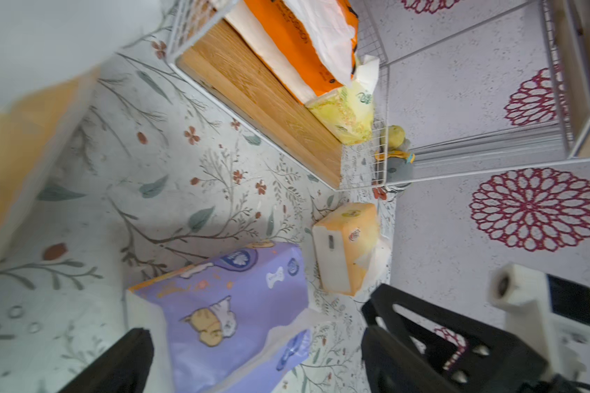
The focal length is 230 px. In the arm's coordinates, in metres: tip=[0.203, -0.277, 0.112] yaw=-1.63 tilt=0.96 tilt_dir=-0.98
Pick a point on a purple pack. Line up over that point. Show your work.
Purple pack: at (234, 308)
Going straight down, the gripper lands at: (191, 308)
Error right in the picture ~ 0.031 m
Error up in the picture ~ -0.008 m
Picture right, in the arm's axes = (cos(yaw), sin(yaw)) = (cos(-1.63), sin(-1.63)) = (-0.059, -0.998)
Picture up, in the arm's axes = (-sin(yaw), cos(yaw)) = (0.998, -0.059)
Move = error right * picture right + error up * picture up = 0.031 * (-0.059, -0.998) + (-0.008) * (0.998, -0.059) = (-0.010, -0.030) m
Target = tip + move = (0.203, -0.277) + (-0.010, -0.030) = (0.193, -0.307) m
Distance to move = sqrt((-0.010)**2 + (-0.030)**2) = 0.032 m
Already lined up (within 0.02 m)? 0.032 >= 0.02, so no
